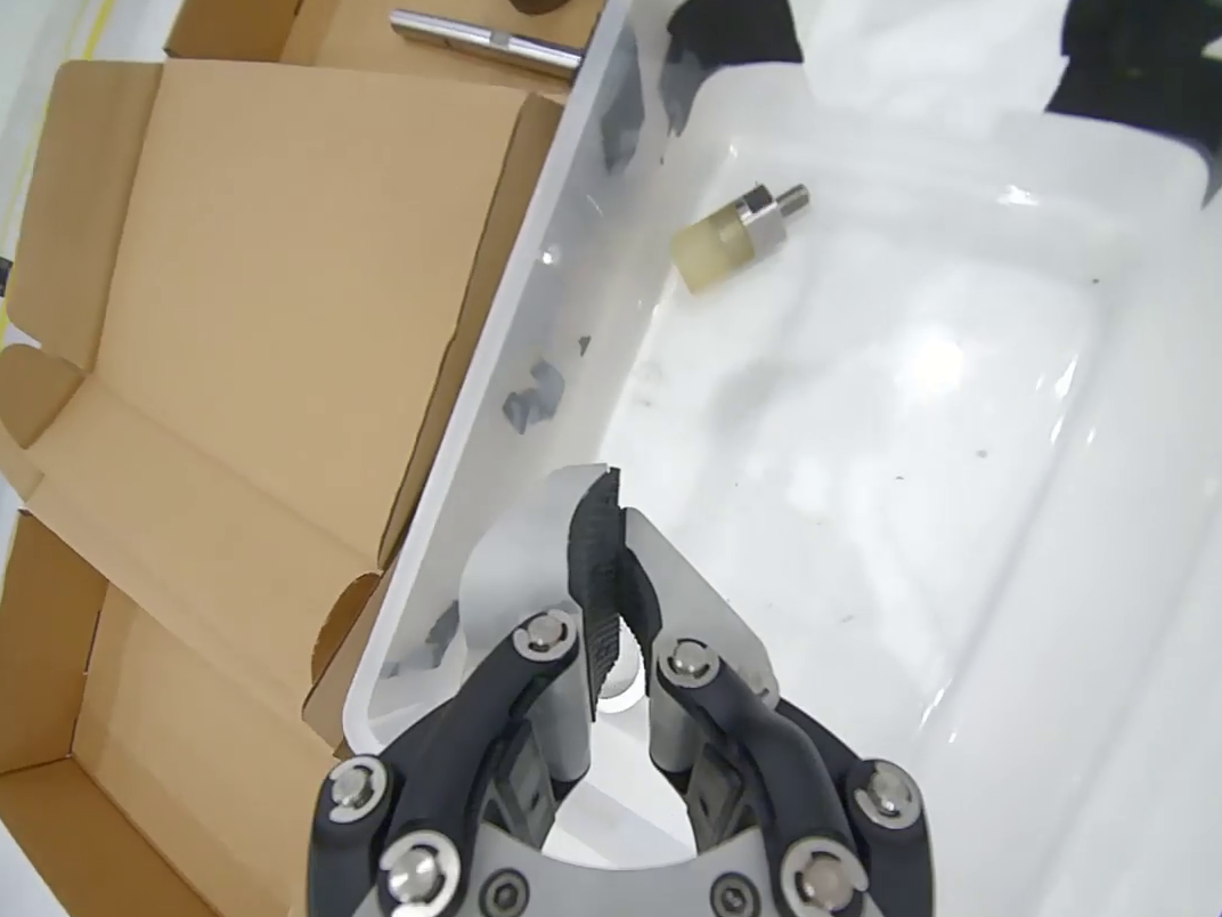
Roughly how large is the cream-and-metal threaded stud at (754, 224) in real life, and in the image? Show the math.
Real size ≈ 6.2 cm
Endpoints: (677, 271), (809, 192)
Size in the image = √((809 - 677)² + (271 - 192)²) = 154 px
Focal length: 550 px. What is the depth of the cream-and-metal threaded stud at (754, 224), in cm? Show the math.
Distance = focal length · real size / size in the image = 550 · 6.2 / 154 = 22.1 cm
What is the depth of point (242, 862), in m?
0.325
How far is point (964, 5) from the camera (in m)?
0.213
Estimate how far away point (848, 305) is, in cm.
22.5
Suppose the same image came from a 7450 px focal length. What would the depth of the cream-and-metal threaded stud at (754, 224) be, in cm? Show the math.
Distance = focal length · real size / size in the image = 7450 · 6.2 / 154 = 299.9 cm
